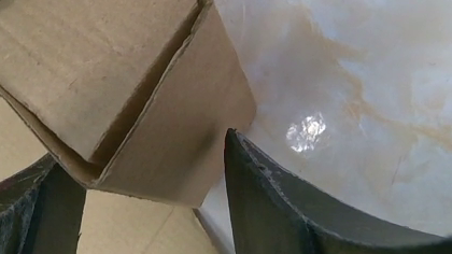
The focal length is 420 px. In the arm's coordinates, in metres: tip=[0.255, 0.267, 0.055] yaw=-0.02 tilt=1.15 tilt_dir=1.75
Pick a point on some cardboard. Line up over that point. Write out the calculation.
Cardboard: at (111, 57)
Spot straight below the gripper: (157, 142)
Offset right in the image ≈ 0.010 m (measured parallel to the ground, though from here the point appears left of the landing spot)
Offset up in the image ≈ 0.015 m
Image right, in the arm's axes = (cos(yaw), sin(yaw)) = (cos(-0.02), sin(-0.02)) = (1.000, -0.020)
Image up, in the arm's axes = (-sin(yaw), cos(yaw)) = (0.020, 1.000)
Move = offset right · image right + offset up · image up = 0.010 · (1.000, -0.020) + 0.015 · (0.020, 1.000) = (0.010, 0.015) m
New position = tip + move = (0.255, 0.267) + (0.010, 0.015) = (0.265, 0.282) m
Length of the move = √(0.010² + 0.015²) = 0.018 m
Lined up already (within 0.02 m)? 0.018 < 0.02, so yes
